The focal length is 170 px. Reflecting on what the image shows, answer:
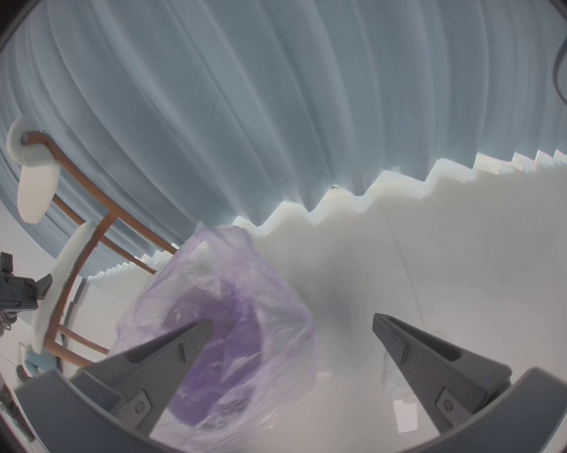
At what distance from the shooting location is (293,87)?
1.219ft

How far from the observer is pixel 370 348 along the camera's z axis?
0.920 feet

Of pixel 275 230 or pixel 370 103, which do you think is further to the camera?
pixel 275 230

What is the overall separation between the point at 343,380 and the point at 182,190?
0.699 m

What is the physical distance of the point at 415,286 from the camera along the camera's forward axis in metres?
0.314

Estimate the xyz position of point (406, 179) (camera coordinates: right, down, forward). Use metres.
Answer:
(0.402, -0.160, 0.486)

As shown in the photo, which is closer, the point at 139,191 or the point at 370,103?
the point at 370,103

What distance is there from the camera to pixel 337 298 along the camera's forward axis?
382 mm

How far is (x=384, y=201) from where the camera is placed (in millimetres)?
498

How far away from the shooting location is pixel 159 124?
1.436 feet

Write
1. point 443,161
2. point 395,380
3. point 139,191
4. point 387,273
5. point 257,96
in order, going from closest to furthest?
point 395,380 → point 257,96 → point 387,273 → point 443,161 → point 139,191

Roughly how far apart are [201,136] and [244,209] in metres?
0.263

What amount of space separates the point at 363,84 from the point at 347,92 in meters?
0.087

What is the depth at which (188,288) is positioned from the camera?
0.812 feet

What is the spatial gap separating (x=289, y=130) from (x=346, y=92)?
6.34 inches

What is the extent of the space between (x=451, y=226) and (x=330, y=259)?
1.164 feet

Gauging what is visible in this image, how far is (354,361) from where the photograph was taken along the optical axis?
0.909 ft

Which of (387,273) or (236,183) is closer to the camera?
(387,273)

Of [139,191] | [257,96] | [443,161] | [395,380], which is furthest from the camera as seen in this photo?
[139,191]

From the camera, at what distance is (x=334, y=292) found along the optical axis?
0.396 m

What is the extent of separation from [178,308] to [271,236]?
0.405 m

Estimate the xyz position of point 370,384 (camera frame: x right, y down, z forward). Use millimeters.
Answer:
(165, 305, 234)

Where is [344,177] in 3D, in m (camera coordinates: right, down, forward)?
(0.187, -0.152, 0.505)
